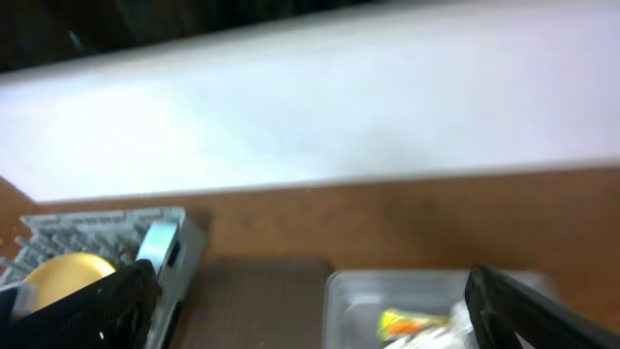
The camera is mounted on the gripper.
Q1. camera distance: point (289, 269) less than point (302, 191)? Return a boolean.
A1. true

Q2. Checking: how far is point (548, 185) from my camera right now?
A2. 65.2 centimetres

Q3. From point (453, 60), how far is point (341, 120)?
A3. 22.9 centimetres

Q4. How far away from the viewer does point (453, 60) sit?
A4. 54.1 centimetres

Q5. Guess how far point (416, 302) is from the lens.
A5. 54.6 centimetres

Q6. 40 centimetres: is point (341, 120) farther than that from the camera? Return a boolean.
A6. true

